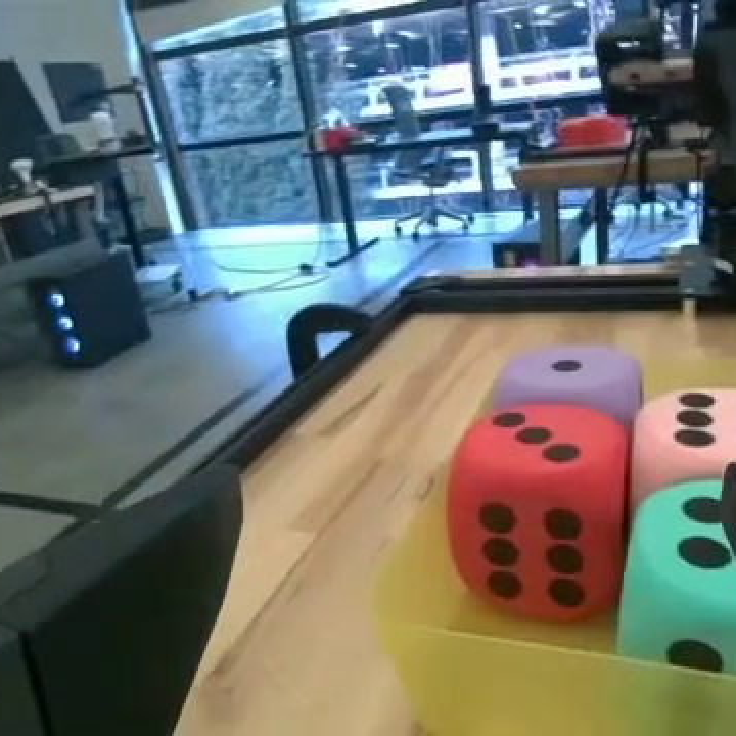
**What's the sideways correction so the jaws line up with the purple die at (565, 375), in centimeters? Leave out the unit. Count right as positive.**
6.4

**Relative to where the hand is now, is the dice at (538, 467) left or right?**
right

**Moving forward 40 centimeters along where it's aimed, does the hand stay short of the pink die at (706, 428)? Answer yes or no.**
No

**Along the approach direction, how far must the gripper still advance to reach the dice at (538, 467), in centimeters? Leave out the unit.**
16.2

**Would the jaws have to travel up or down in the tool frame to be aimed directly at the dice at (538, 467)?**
down

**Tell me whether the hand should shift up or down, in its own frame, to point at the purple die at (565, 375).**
down

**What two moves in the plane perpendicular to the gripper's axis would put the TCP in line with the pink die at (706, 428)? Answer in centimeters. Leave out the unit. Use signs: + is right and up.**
(11.5, -7.1)

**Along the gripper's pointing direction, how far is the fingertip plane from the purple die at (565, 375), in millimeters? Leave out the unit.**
257

